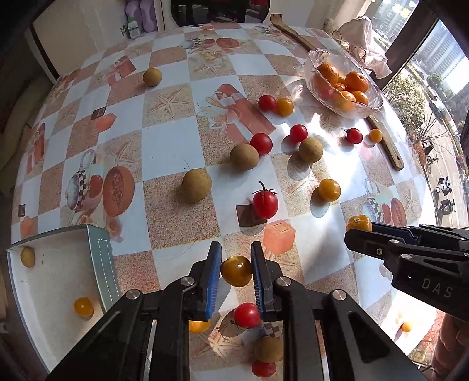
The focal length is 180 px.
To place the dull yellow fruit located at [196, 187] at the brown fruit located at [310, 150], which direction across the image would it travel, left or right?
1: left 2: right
2
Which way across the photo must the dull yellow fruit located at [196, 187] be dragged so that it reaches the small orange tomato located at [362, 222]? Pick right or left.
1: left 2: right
2
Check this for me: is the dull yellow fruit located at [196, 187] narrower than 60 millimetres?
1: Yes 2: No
1
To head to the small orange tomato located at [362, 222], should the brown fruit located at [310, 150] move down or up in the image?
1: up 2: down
2
